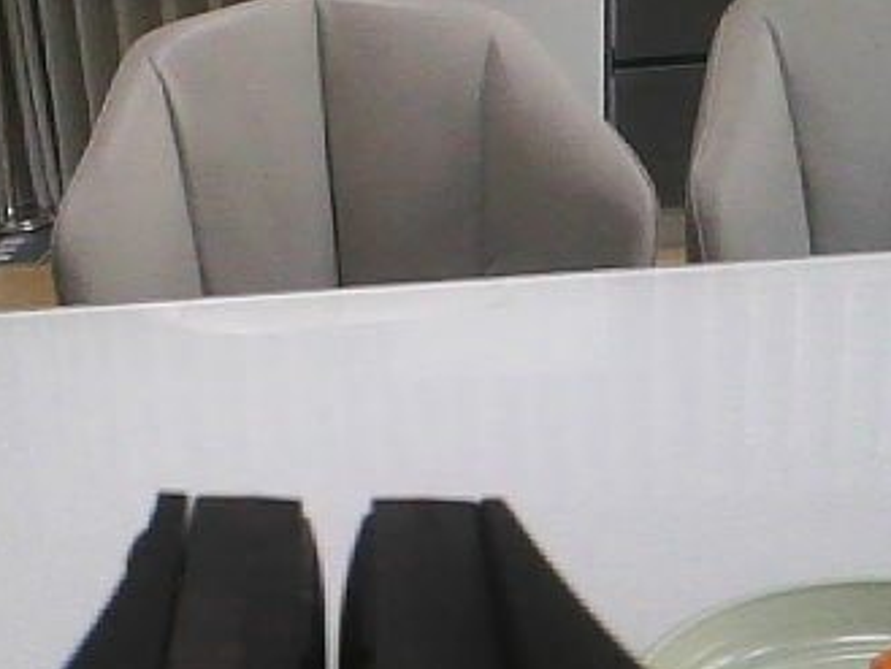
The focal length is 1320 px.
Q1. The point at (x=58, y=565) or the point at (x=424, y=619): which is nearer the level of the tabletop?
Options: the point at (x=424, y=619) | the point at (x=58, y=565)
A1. the point at (x=58, y=565)

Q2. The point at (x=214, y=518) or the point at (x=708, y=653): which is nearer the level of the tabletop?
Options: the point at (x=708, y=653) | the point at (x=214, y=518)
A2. the point at (x=708, y=653)

